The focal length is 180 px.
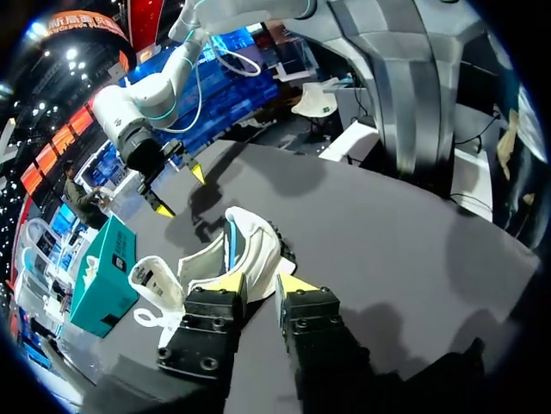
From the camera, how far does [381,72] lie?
0.354m

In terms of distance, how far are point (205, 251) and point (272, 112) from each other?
3469 millimetres

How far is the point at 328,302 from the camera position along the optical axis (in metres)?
0.073

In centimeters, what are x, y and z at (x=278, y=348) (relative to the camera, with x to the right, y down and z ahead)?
(1.2, 19.1, 19.0)

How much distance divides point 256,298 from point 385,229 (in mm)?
222

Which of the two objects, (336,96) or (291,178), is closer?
(291,178)

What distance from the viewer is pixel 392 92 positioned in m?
0.364

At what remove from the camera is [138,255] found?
504 millimetres

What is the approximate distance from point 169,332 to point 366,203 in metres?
0.385

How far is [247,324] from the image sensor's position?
0.761 feet

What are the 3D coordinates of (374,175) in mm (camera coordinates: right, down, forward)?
(212, -62, 320)

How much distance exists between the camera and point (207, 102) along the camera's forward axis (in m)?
2.023

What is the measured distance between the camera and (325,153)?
813mm

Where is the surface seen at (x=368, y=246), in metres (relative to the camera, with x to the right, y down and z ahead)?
(0.147, 0.059, 0.238)

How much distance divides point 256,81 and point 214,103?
2.324 feet

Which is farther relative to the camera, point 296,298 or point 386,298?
point 386,298

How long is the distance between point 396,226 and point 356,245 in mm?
74

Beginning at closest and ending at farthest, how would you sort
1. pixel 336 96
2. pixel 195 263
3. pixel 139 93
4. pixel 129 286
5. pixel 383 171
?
pixel 195 263, pixel 139 93, pixel 129 286, pixel 383 171, pixel 336 96

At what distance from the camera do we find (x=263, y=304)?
249mm

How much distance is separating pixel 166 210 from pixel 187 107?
220.0 centimetres

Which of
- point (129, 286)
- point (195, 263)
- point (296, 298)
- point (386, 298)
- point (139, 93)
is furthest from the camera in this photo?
point (129, 286)

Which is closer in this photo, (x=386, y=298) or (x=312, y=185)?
(x=386, y=298)

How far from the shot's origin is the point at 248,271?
21.2 centimetres
